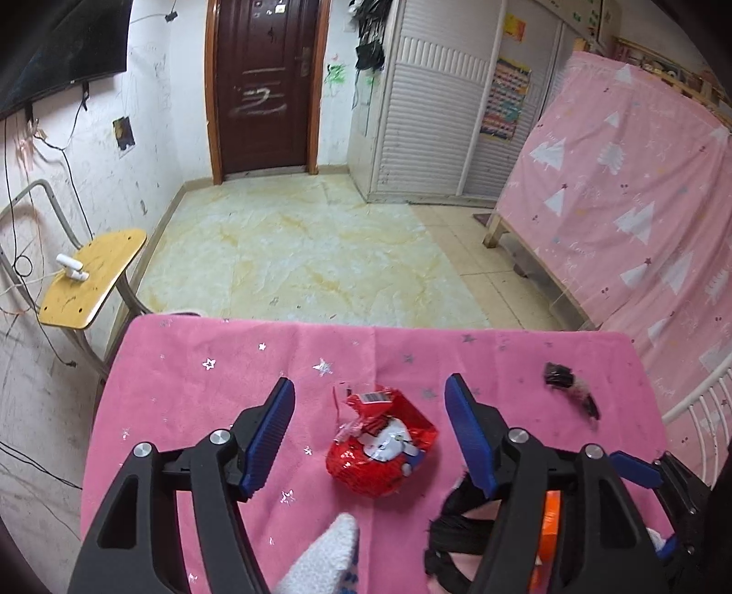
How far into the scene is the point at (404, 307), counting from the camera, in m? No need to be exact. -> 1.3 m
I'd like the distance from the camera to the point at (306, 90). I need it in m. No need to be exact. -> 1.6 m
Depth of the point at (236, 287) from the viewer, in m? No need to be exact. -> 1.2 m
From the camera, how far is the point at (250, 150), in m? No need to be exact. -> 1.9 m
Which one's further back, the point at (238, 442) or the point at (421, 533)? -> the point at (421, 533)
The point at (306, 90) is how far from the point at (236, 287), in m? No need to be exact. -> 1.7 m
